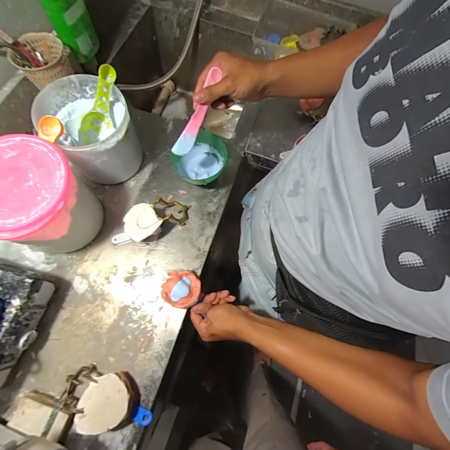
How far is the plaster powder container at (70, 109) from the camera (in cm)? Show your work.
Edges: (47, 85), (138, 170)
True size ≈ 26.7 cm
Apparent size = √((138 − 47)² + (170 − 85)²) = 125 px
Focal length ≈ 230 px
Depth = focal length × true size / apparent size = 230 × 26.7 / 125 = 49.1 cm
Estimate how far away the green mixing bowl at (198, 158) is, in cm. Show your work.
Edges: (178, 174), (224, 142)
True size ≈ 12.8 cm
Apparent size = √((224 − 178)² + (174 − 142)²) = 56 px
Depth = focal length × true size / apparent size = 230 × 12.8 / 56 = 52.6 cm
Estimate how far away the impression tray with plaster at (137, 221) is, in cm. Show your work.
Edges: (112, 242), (161, 218)
True size ≈ 11.8 cm
Apparent size = √((161 − 112)² + (242 − 218)²) = 55 px
Depth = focal length × true size / apparent size = 230 × 11.8 / 55 = 49.3 cm
